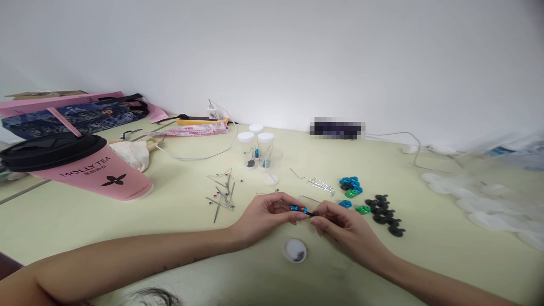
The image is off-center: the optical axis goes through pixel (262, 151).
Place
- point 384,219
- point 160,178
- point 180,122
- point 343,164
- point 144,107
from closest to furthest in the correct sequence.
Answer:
point 384,219 < point 160,178 < point 343,164 < point 180,122 < point 144,107

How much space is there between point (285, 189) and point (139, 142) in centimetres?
45.5

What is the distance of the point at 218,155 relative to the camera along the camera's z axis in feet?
1.343

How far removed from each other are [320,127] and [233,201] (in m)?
0.474

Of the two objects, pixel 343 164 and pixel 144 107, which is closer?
pixel 343 164

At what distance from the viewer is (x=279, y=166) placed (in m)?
0.367

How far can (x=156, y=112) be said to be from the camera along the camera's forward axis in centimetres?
64.4

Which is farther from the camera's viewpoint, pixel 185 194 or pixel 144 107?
pixel 144 107

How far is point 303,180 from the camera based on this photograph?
13.00 inches

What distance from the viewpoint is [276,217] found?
0.201m

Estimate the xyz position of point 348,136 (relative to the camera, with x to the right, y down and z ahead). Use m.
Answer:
(0.344, -0.079, 0.535)

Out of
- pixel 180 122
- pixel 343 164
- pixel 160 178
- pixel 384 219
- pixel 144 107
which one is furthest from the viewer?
pixel 144 107

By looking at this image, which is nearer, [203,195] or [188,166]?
[203,195]

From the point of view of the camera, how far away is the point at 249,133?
0.280 meters

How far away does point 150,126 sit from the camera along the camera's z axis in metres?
0.555

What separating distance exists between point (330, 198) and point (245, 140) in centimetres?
24.2

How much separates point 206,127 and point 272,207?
42.8 cm

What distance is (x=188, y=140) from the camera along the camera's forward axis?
0.479m

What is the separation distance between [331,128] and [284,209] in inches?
18.09

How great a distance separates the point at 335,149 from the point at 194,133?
0.497 meters

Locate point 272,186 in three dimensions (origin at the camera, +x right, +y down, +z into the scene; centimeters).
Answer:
(2.4, 10.9, 31.6)

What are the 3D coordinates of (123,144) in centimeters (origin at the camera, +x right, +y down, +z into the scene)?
(-38.4, -2.5, 37.1)

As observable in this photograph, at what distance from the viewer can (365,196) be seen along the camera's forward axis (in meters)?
0.293
